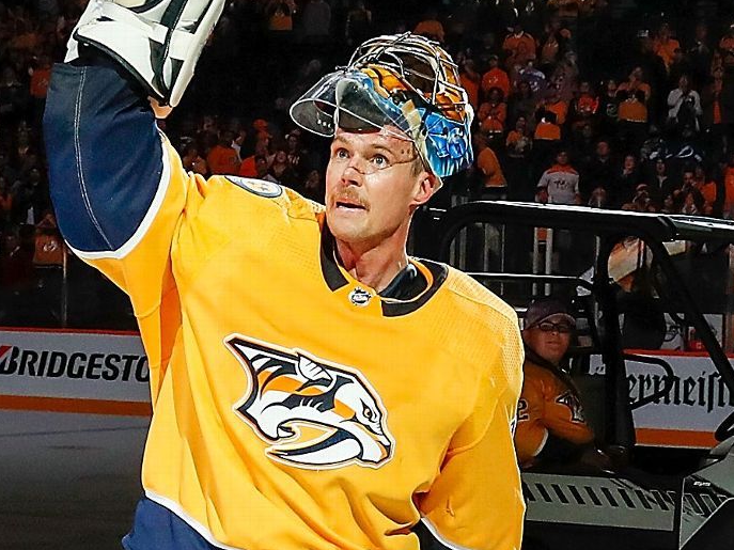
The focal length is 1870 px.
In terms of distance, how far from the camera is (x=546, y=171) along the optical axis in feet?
54.1

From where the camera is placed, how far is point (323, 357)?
2449 millimetres

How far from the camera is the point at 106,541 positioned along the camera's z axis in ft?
29.6

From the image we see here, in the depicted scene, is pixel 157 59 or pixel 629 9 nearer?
pixel 157 59

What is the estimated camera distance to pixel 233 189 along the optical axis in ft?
8.29

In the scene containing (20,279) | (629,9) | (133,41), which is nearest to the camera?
(133,41)

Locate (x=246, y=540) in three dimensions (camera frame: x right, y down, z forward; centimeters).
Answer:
(-16, 35, 243)

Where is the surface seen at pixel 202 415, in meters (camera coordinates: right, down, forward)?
(-0.22, 0.19, 2.47)

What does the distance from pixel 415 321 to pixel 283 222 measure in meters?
0.22

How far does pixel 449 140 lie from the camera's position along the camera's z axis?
2544 mm

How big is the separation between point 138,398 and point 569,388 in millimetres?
10364

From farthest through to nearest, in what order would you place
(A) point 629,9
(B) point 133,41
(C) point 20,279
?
(A) point 629,9 → (C) point 20,279 → (B) point 133,41

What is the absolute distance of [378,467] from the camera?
2.44m

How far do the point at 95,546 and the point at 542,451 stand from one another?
3704mm

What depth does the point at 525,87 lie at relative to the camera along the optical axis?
1823 cm

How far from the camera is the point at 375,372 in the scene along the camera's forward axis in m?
2.45

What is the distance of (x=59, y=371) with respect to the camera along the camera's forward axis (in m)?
16.0

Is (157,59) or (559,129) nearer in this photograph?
(157,59)

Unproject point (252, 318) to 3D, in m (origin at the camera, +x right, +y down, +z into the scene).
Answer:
(-0.15, 0.06, 2.46)

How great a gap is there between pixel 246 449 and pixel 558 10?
57.1 ft

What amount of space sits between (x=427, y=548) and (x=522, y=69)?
52.8 ft

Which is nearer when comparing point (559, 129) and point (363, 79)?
point (363, 79)

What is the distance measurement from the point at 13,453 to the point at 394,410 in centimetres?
1062
